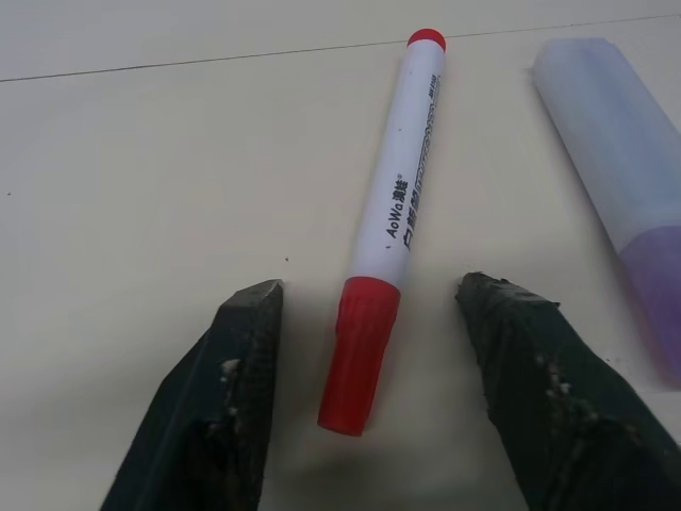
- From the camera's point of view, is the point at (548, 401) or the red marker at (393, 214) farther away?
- the red marker at (393, 214)
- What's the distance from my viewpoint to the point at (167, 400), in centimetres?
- 6.4 centimetres
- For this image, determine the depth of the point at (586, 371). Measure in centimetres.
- 6.3 centimetres
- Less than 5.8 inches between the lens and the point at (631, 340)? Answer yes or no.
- yes
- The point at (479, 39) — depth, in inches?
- 6.4 inches
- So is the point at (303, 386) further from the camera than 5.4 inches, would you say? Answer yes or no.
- no
